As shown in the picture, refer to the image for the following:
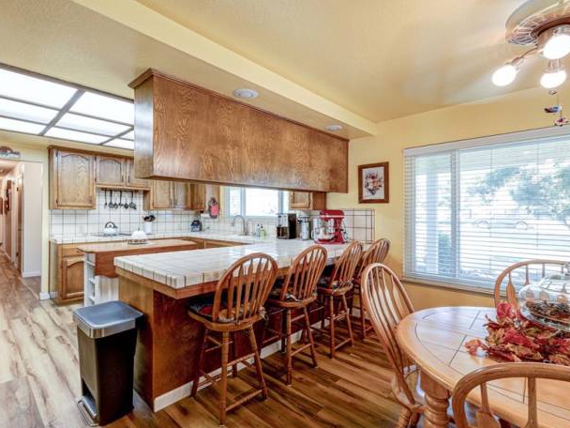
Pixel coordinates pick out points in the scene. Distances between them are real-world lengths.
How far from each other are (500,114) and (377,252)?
1561 mm

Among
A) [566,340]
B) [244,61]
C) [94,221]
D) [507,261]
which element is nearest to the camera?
[566,340]

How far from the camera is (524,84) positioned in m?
2.54

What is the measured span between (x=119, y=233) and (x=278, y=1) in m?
4.39

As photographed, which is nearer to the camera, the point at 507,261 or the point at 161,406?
the point at 161,406

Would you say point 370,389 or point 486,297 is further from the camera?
point 486,297

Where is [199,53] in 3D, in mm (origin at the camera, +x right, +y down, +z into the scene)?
(-498, -916, 1734)

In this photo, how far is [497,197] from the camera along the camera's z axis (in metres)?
2.81

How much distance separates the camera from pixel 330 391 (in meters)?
2.11

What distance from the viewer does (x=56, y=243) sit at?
12.5 ft

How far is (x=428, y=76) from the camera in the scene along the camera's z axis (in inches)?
92.4

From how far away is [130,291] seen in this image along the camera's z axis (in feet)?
6.76

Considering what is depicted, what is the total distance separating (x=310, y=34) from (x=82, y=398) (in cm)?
263

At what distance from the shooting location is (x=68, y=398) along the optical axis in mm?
1903

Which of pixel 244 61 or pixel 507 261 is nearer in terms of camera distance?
pixel 244 61

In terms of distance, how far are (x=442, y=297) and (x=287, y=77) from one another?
2.46m

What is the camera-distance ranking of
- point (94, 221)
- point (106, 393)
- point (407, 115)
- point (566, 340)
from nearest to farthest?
point (566, 340)
point (106, 393)
point (407, 115)
point (94, 221)

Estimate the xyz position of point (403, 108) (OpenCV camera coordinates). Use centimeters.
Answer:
(112, -101, 305)

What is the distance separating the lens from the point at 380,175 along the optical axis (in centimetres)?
347

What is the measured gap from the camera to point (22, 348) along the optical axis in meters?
2.57

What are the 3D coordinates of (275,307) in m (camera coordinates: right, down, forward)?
(-0.09, 0.72, 2.33)

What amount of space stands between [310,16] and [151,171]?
1276mm

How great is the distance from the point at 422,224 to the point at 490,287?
0.79m
